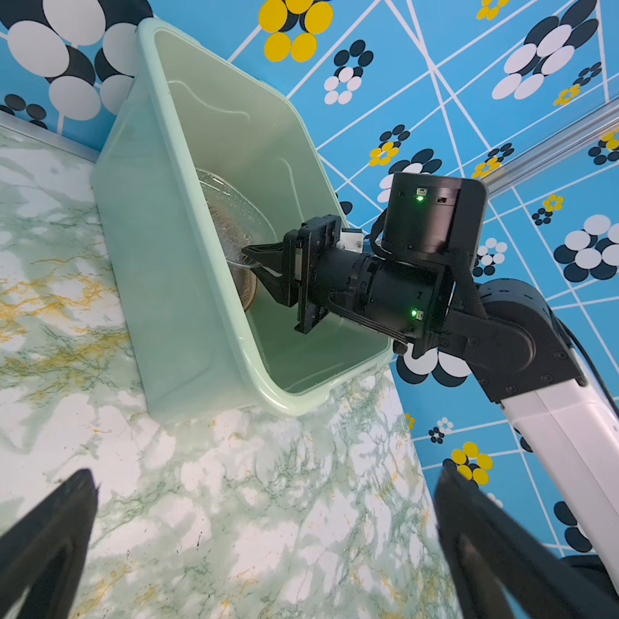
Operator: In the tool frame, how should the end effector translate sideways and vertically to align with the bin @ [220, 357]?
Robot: 3.0 centimeters left / 7.2 centimeters down.
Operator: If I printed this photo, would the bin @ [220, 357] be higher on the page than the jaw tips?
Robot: Yes.
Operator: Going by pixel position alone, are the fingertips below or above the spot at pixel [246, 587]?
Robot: Above.
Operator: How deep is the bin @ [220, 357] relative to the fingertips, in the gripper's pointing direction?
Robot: 14.9 centimeters.
